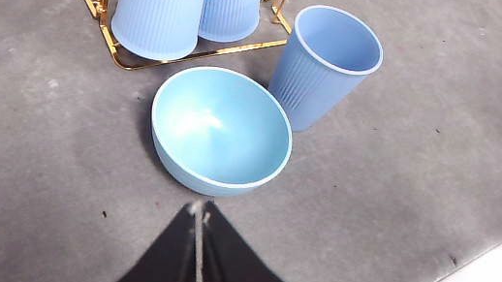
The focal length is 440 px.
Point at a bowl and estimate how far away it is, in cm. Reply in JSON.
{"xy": [221, 127], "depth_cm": 41.1}
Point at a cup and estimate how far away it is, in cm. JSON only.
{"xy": [332, 51], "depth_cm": 43.2}
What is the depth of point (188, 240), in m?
0.098
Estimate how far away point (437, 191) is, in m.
0.457
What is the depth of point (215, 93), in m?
0.405
